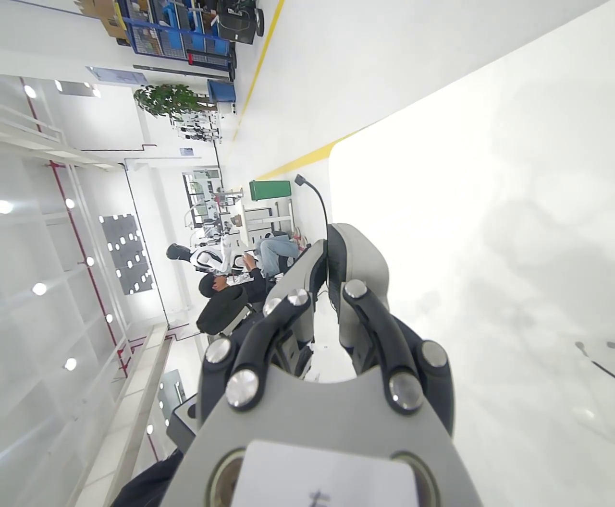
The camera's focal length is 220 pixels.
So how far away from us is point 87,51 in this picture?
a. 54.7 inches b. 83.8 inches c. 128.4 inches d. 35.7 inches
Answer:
c. 128.4 inches
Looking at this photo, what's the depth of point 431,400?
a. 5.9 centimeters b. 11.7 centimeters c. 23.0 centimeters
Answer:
a. 5.9 centimeters
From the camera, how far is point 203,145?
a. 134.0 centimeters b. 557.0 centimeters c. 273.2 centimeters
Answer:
b. 557.0 centimeters
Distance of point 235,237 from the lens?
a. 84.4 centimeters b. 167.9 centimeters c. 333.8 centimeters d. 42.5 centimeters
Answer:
c. 333.8 centimeters
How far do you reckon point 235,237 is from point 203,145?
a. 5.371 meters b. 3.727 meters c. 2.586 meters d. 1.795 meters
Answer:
b. 3.727 meters
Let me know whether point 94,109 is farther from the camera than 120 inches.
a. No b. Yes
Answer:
b. Yes
